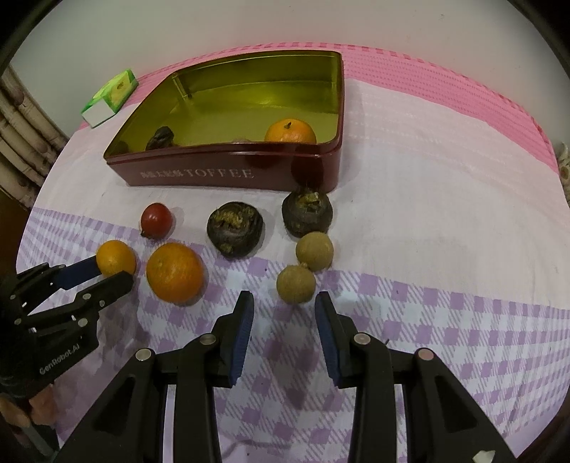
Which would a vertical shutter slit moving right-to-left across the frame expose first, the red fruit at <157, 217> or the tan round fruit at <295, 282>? the tan round fruit
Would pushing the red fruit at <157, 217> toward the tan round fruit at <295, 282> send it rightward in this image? yes
